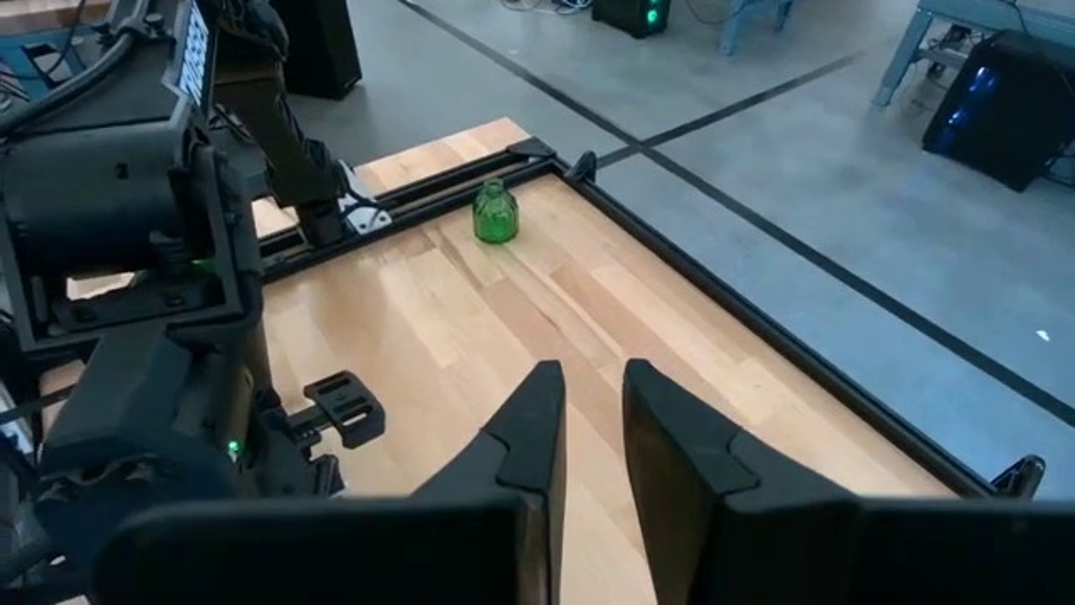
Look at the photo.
Q1. Tell me the distance from the viewpoint to the green vase.
A1. 74.0 cm

Q2. Grasp planning: width of the green vase?
A2. 6.3 cm

